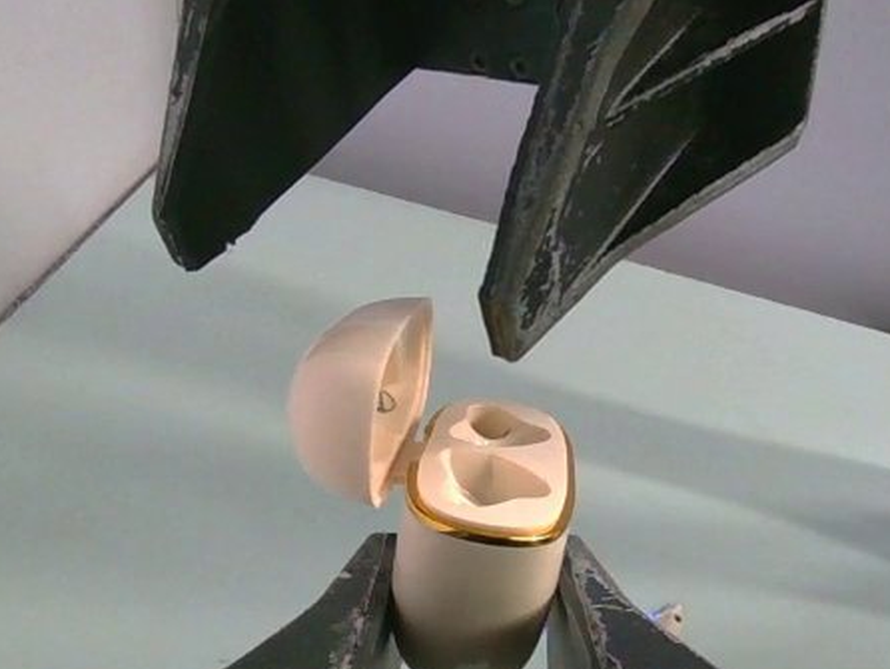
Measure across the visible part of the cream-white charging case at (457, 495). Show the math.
Physical size: about 5.1 cm
Opposite edges: (361, 309), (536, 645)
Size in pixels = sqrt((536 - 361)^2 + (645 - 309)^2) = 379 px
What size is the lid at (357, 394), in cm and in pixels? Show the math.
Physical size: about 2.7 cm
Opposite edges: (323, 483), (395, 299)
Size in pixels = sqrt((395 - 323)^2 + (483 - 299)^2) = 198 px
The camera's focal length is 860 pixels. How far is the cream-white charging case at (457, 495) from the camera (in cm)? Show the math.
Depth = focal length * physical size / size in pixels = 860 * 5.1 / 379 = 11.6 cm
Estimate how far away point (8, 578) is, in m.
0.45
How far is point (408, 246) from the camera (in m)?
0.72
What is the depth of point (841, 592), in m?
0.55
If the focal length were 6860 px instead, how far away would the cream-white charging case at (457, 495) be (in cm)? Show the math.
Depth = focal length * physical size / size in pixels = 6860 * 5.1 / 379 = 92.3 cm
